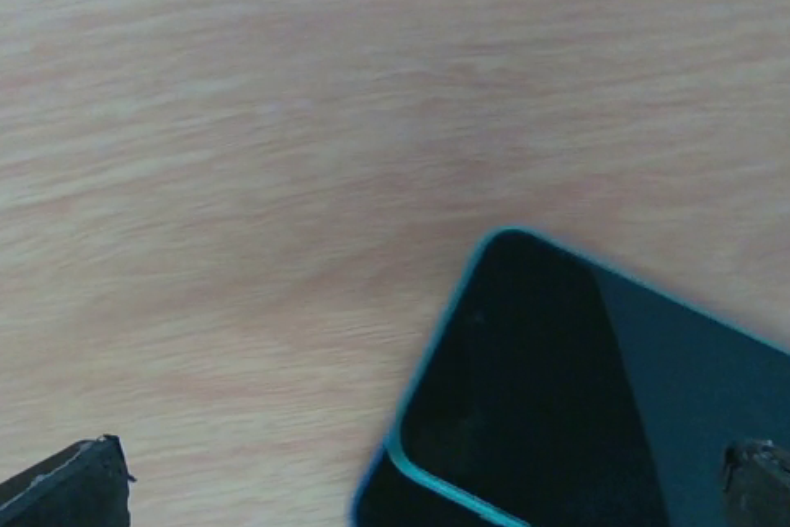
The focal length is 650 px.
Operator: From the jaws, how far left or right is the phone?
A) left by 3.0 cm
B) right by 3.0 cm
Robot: B
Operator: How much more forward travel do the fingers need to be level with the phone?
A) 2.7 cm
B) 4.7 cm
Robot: B
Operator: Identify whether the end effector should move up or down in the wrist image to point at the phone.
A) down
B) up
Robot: A
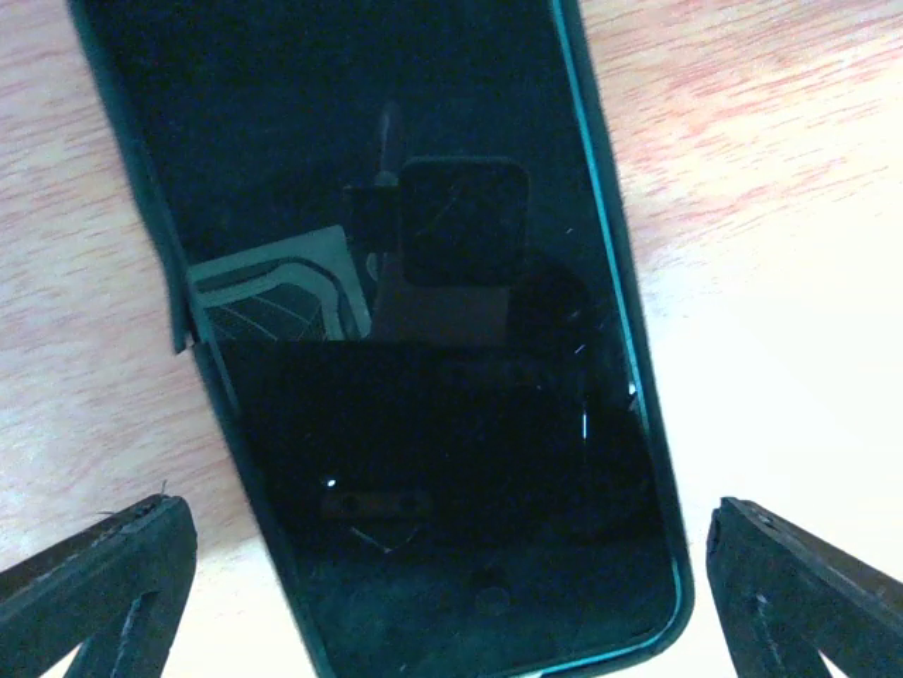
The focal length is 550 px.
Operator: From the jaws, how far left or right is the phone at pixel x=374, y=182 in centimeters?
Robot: left by 1.3 cm
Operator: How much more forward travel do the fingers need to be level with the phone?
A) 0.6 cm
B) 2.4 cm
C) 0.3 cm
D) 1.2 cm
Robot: B
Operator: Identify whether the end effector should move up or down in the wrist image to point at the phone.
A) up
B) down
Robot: A
